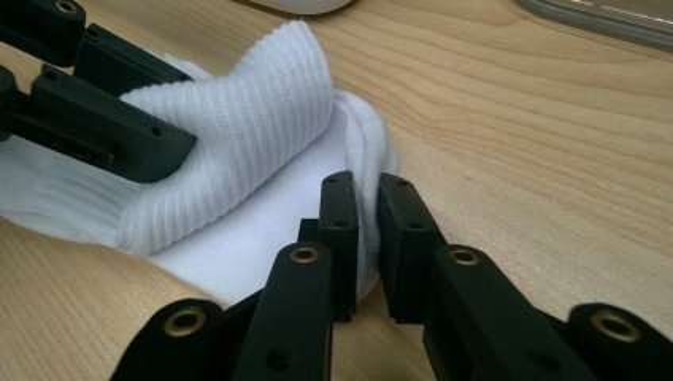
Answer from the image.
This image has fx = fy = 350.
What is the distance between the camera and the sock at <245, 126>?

Estimated at 10 centimetres.

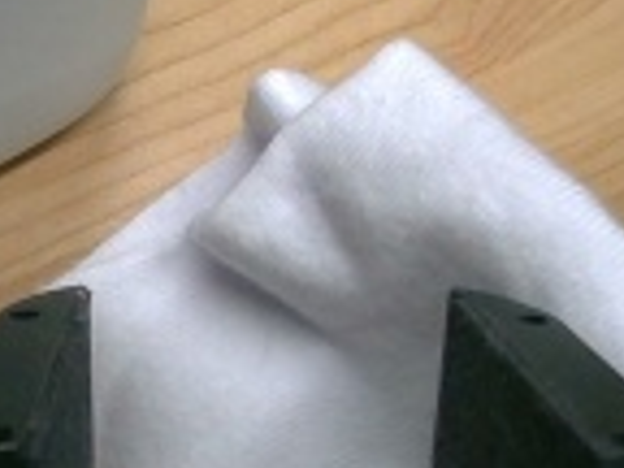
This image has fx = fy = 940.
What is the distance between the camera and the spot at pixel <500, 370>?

Estimated at 9 centimetres.

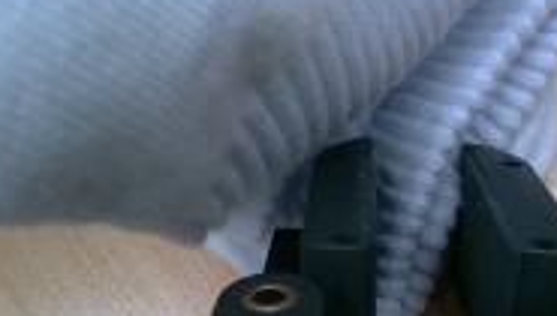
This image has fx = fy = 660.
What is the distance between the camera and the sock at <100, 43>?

Estimated at 6 centimetres.

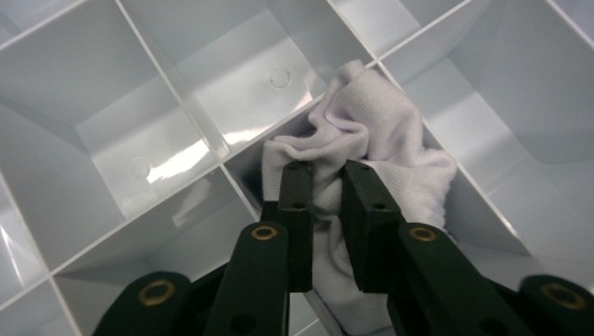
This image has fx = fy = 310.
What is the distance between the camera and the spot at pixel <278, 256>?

Estimated at 6 centimetres.

